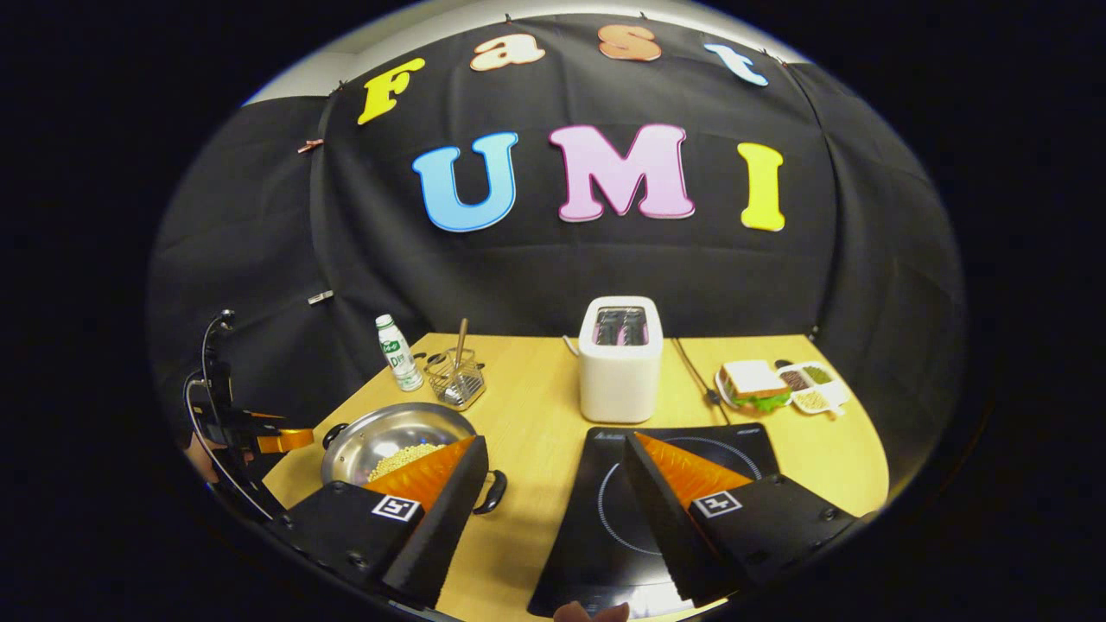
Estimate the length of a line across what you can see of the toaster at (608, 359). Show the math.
True span ≈ 11.8 cm
Edge pixels: (579, 359), (661, 359)
Apparent span = 661 − 579 = 82 px
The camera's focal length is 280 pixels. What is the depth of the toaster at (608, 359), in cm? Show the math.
Depth = focal length × true span / apparent span = 280 × 11.8 / 82 = 40.3 cm
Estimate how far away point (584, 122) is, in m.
0.59
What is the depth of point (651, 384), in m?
0.39
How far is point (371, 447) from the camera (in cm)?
34.3
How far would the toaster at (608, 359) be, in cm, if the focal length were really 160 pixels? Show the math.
Depth = focal length × true span / apparent span = 160 × 11.8 / 82 = 23.0 cm
